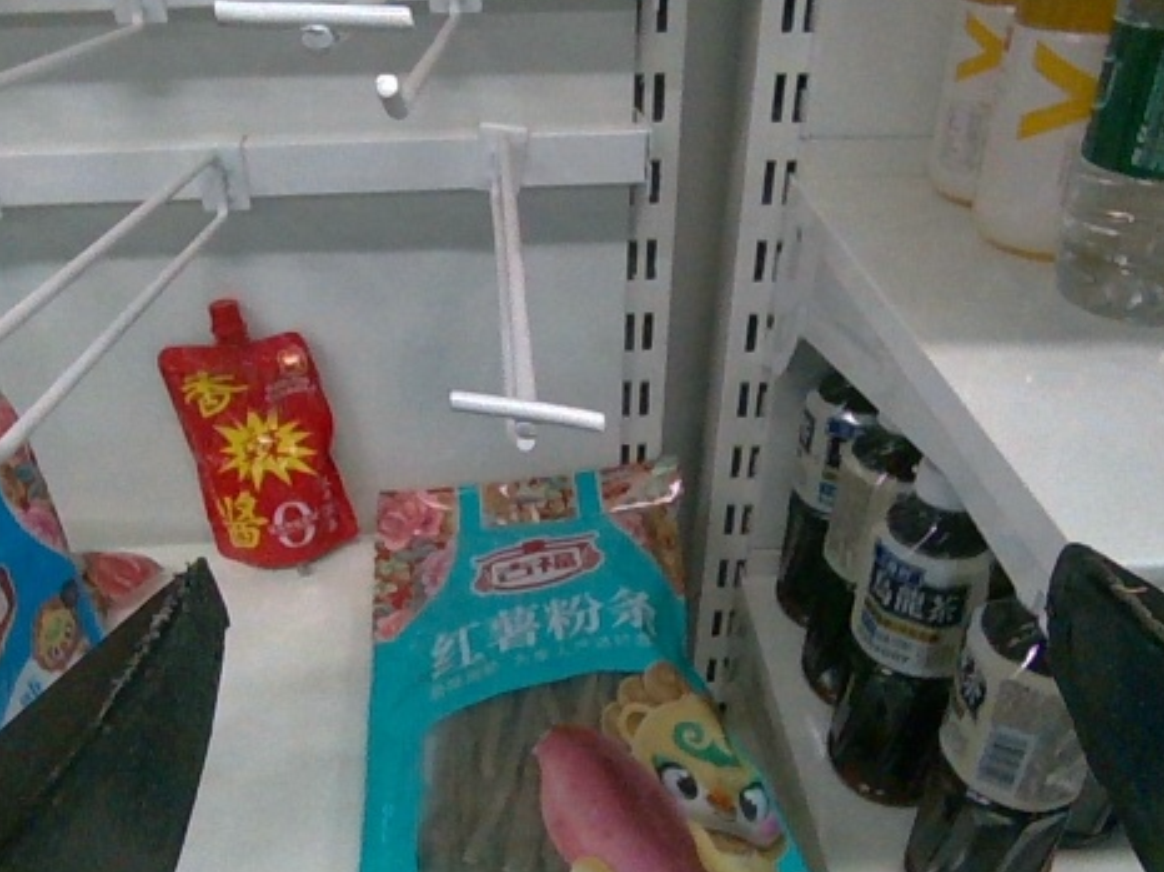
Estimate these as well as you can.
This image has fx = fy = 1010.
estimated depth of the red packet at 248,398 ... 606mm.
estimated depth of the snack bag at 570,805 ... 431mm.
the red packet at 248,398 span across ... 89mm.
